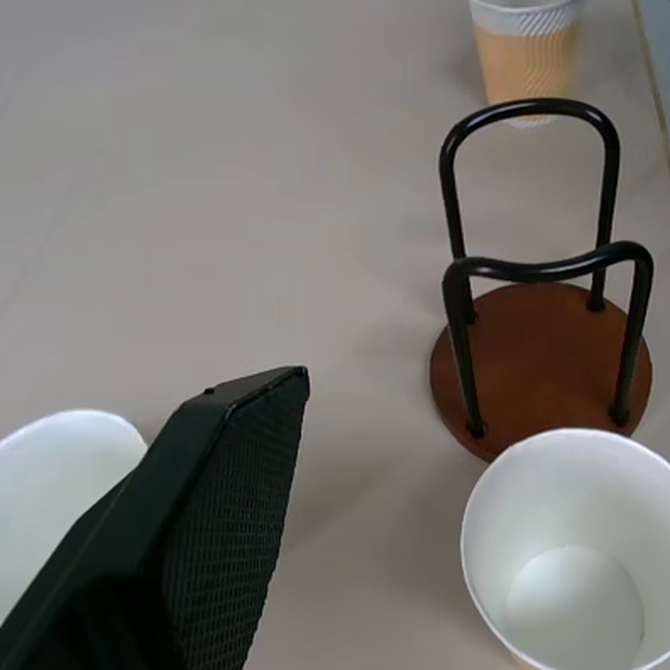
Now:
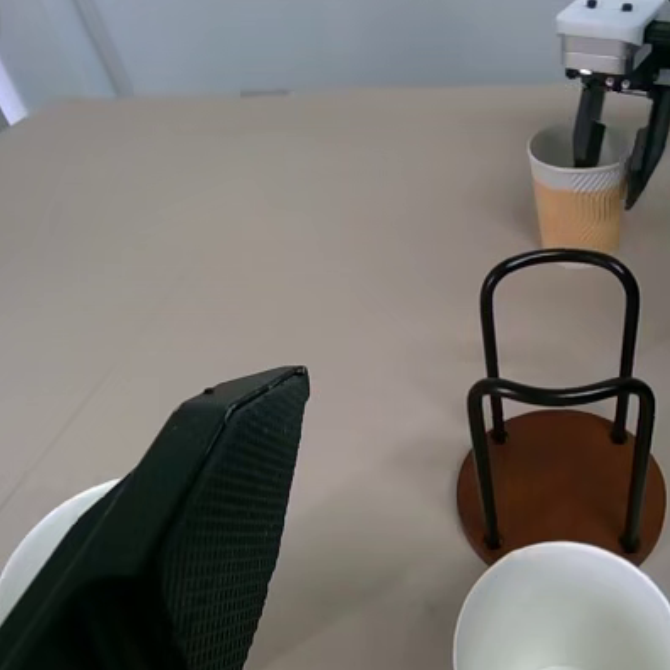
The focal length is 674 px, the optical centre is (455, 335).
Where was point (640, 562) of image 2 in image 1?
[632, 433]
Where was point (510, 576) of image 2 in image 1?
[513, 470]
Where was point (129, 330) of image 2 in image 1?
[33, 239]
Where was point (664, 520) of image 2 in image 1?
[651, 385]
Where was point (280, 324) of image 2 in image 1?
[207, 215]
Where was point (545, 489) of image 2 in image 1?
[525, 368]
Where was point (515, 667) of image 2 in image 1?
[519, 556]
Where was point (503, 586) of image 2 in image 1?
[506, 481]
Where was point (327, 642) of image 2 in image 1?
[315, 552]
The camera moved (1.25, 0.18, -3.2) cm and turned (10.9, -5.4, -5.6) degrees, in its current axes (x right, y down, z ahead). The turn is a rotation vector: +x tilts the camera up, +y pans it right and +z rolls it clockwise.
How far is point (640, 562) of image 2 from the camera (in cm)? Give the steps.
Match in image 1: (632, 433)
Lens distortion: small
With the camera's turn undone = (632, 433) rotated by (-10.9, 5.4, 5.6) degrees = (695, 596)
Disparity in x = 695 - 640 = 55 px
Pixels from centre = 695 - 455 = 240 px
Depth = (focal length * move right - pixels from centre * move ahead) / disparity = (674 * 1.25 - 240 * (-3.2)) / 55 = (842.5 - (-768)) / 55 = 1610.5 / 55 = 29.3 cm
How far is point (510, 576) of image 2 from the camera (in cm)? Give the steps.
Match in image 1: (513, 470)
Lens distortion: small
With the camera's turn undone = (513, 470) rotated by (-10.9, 5.4, 5.6) degrees = (562, 622)
Disparity in x = 562 - 510 = 52 px
Pixels from centre = 562 - 455 = 107 px
Depth = (focal length * move right - pixels from centre * move ahead) / disparity = (674 * 1.25 - 107 * (-3.2)) / 52 = (842.5 - (-342.4)) / 52 = 1184.9 / 52 = 22.8 cm
